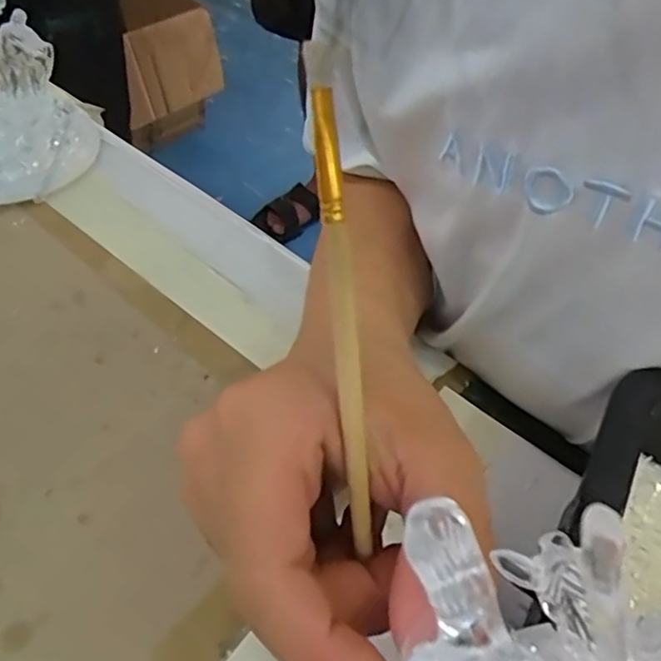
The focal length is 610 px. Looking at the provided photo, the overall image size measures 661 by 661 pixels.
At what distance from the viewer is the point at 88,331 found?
33.4 centimetres

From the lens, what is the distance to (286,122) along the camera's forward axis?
5.932ft

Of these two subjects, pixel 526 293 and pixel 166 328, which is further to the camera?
pixel 166 328

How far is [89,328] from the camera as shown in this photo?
1.102 feet

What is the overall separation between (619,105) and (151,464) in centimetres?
24.0

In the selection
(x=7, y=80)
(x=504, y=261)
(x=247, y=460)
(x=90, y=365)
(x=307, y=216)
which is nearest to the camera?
(x=247, y=460)

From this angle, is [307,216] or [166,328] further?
[307,216]

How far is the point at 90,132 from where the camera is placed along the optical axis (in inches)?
16.85

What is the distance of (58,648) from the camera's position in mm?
243

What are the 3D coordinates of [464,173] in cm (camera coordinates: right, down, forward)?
(5.2, -6.2, 24.0)

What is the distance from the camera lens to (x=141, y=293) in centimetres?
35.6

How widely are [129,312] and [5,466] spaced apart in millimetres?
104

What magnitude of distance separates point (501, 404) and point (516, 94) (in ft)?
0.627

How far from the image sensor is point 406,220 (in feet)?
1.119

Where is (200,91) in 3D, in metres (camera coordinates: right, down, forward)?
(-0.334, -0.611, 1.514)

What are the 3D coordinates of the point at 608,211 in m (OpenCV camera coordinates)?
(0.095, -0.041, 0.215)

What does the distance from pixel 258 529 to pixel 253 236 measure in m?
0.270

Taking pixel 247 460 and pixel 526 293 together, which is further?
pixel 526 293

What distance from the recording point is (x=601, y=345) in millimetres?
256

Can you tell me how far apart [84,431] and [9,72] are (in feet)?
0.870

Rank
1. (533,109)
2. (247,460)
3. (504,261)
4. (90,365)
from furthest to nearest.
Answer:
(90,365)
(504,261)
(533,109)
(247,460)

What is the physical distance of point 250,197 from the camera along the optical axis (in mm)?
1676
